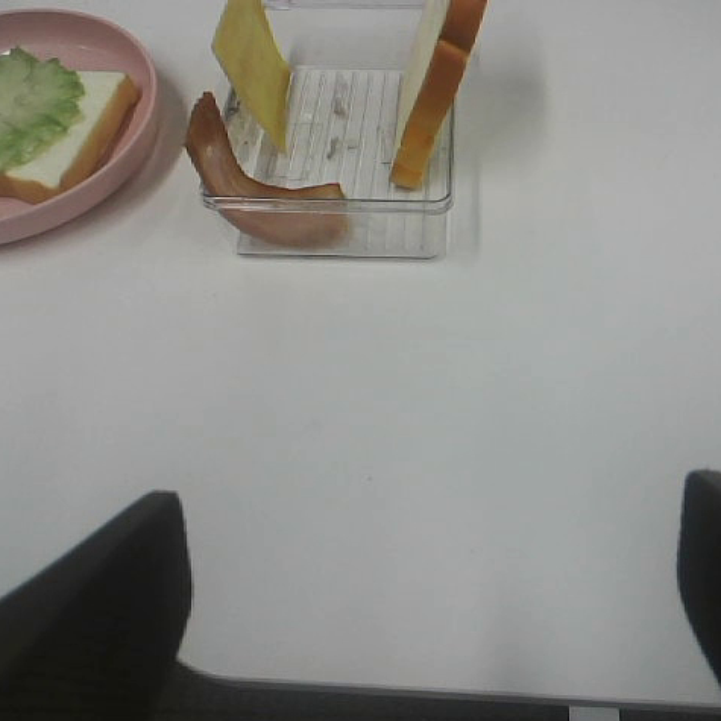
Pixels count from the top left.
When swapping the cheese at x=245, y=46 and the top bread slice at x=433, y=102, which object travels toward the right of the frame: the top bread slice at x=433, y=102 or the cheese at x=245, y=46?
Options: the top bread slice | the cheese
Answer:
the cheese
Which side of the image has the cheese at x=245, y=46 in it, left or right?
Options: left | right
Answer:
left
